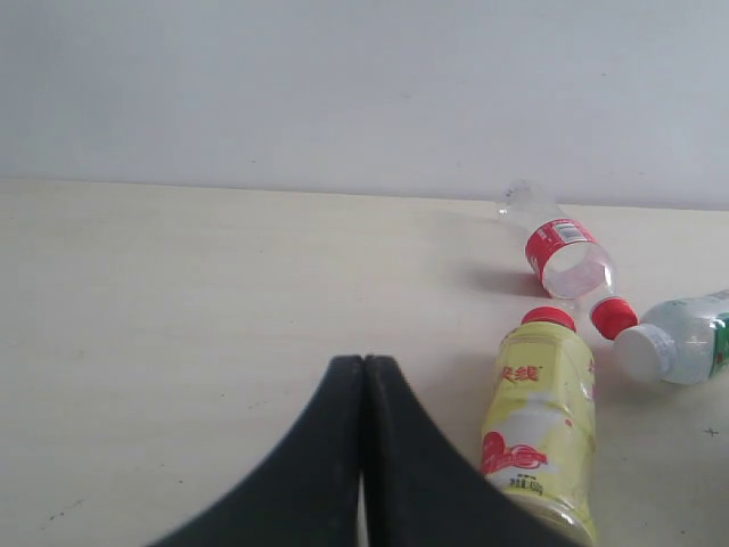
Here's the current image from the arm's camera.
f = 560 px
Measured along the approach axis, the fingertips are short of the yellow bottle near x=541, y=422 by 15.5 cm.
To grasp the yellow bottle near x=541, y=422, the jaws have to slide right.
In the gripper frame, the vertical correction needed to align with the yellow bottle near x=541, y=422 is 12.6 cm down.
